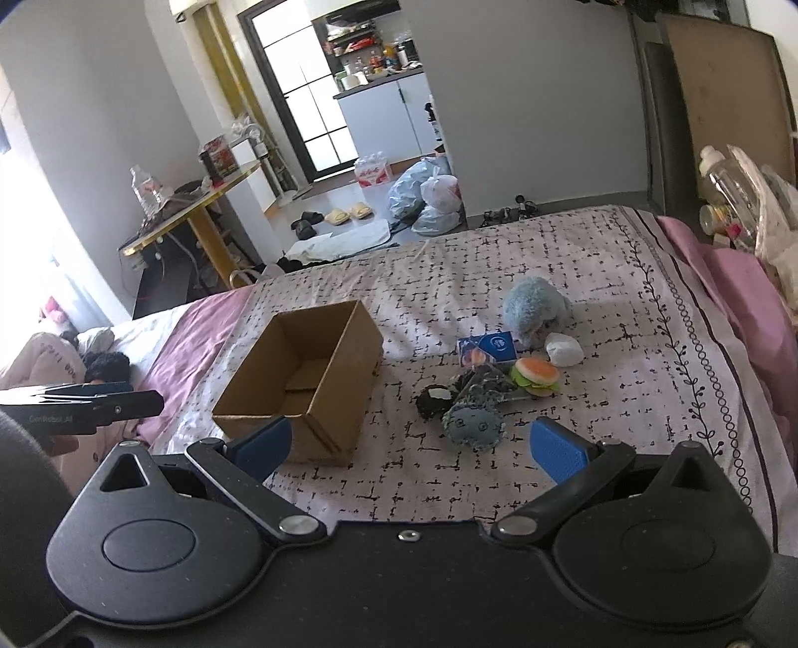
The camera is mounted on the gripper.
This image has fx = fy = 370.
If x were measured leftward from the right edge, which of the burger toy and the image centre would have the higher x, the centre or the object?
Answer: The centre
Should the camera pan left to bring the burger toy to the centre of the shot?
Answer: No
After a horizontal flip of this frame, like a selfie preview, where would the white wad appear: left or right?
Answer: Left
